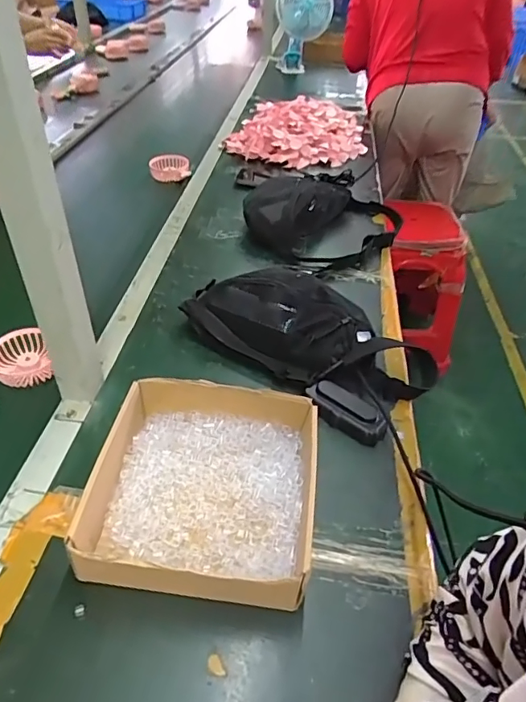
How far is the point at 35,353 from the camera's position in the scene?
0.67m

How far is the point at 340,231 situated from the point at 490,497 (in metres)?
0.82

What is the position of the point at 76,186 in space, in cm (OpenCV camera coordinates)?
(-59.1, -52.0, 157.4)

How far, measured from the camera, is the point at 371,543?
19.60 inches

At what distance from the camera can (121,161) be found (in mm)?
1658

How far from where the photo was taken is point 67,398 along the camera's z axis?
606 millimetres

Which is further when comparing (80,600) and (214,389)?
(214,389)

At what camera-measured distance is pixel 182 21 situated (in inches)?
92.87

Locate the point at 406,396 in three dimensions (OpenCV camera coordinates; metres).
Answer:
(0.186, 0.059, 0.644)

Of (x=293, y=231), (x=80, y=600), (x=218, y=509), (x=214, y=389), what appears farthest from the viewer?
(x=293, y=231)

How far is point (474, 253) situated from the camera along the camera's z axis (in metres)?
2.05

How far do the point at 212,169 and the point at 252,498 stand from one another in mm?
876

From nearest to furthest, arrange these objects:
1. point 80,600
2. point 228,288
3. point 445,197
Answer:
point 80,600 < point 228,288 < point 445,197

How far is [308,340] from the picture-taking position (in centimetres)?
67.0

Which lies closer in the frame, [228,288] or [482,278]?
[228,288]

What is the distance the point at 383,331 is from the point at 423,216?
0.83m

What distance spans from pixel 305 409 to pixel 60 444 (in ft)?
0.91

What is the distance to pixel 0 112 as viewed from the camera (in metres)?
0.40

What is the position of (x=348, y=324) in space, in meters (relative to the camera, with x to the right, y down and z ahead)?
(0.114, -0.035, 0.665)

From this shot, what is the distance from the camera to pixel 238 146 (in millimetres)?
1203

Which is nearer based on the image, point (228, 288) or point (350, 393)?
point (350, 393)

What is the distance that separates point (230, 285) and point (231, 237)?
24.8 cm

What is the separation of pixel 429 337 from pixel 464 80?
707mm
